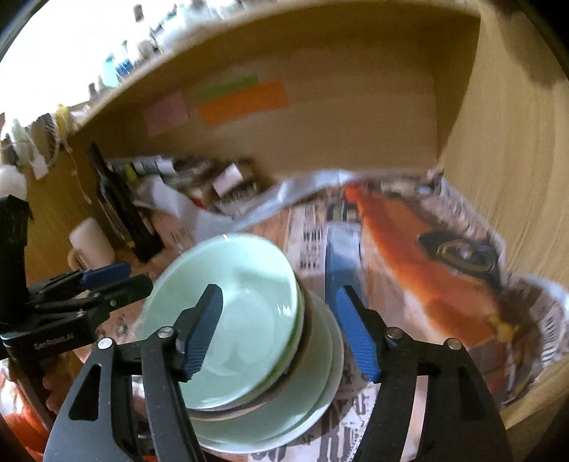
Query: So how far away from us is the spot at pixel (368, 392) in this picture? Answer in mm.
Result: 141 millimeters
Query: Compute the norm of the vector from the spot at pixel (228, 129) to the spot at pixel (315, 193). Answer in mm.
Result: 243 millimeters
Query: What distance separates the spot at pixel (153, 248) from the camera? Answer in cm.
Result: 41.6 centimeters
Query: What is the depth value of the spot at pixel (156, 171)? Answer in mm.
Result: 397 millimeters
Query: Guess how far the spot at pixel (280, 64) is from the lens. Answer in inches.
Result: 13.1 inches
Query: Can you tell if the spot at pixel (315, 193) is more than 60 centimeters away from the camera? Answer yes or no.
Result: no
